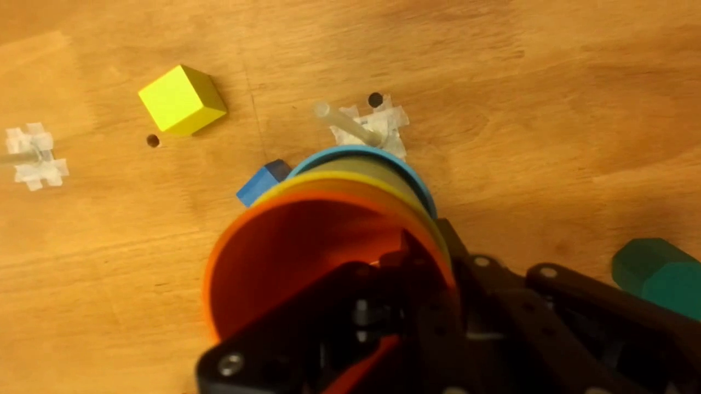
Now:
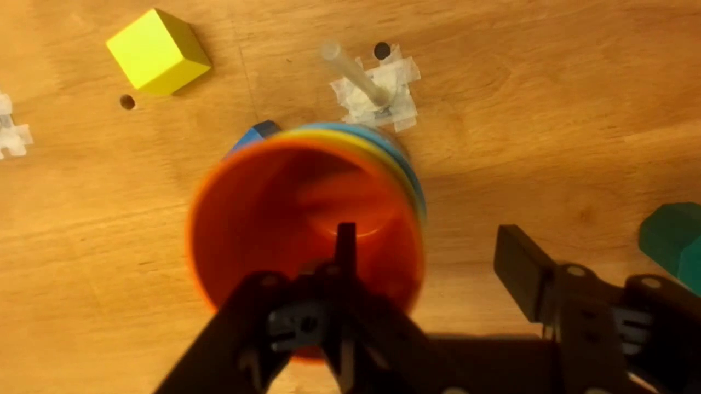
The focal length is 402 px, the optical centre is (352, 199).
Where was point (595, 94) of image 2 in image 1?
[564, 139]
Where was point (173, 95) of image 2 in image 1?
[192, 135]
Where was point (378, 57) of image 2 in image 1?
[372, 105]
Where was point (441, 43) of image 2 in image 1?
[427, 94]
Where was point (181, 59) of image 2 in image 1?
[200, 106]
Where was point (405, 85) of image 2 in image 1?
[395, 130]
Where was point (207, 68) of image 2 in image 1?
[223, 113]
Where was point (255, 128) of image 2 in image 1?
[266, 167]
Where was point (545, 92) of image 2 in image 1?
[520, 137]
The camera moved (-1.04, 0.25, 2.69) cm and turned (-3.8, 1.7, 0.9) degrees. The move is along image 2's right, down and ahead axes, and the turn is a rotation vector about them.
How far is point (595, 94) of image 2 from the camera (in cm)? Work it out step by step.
In image 1: (564, 139)
Lens distortion: small
With the camera's turn undone = (564, 139) rotated by (3.8, -1.7, -0.9) degrees = (550, 109)
Parallax in x = 550 - 595 = -45 px
Pixels from centre = 550 - 352 = 198 px
Depth = (focal length * move right - pixels from centre * move ahead) / parallax = (402 * (-1.04) - 198 * 2.69) / (-45) = (-418.08 - 532.62) / (-45) = -950.7 / (-45) = 21.1 cm
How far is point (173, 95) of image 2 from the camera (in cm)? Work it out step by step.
In image 1: (192, 135)
Lens distortion: small
With the camera's turn undone = (192, 135) rotated by (3.8, -1.7, -0.9) degrees = (175, 109)
Parallax in y = 109 - 95 = 14 px
Pixels from centre = 109 - 199 = -90 px
Depth = (focal length * move down - pixels from centre * move ahead) / parallax = (402 * 0.25 - (-90) * 2.69) / 14 = (100.5 - (-242.1)) / 14 = 342.6 / 14 = 24.5 cm
